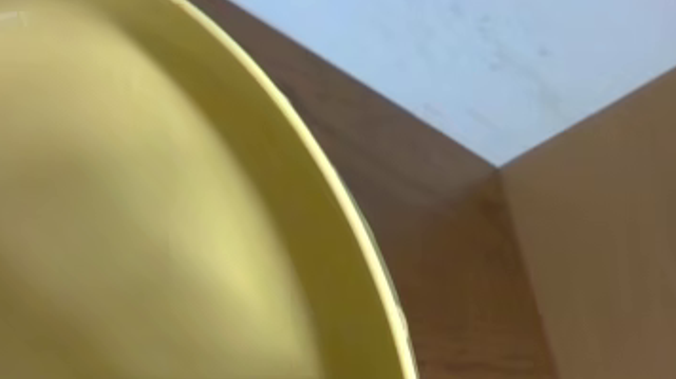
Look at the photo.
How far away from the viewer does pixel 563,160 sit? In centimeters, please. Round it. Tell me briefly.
Looks like 73 cm.
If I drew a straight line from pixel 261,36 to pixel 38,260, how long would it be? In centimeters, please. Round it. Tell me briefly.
roughly 46 cm
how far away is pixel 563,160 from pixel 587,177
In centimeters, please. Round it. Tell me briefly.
Around 4 cm.
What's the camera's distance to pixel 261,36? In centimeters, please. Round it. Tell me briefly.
It's 57 cm away.
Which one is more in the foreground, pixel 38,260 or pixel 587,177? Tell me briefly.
Pixel 38,260 is in front.
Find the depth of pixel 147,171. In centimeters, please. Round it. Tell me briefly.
It's 13 cm away.
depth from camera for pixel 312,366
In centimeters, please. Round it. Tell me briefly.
Roughly 12 cm.
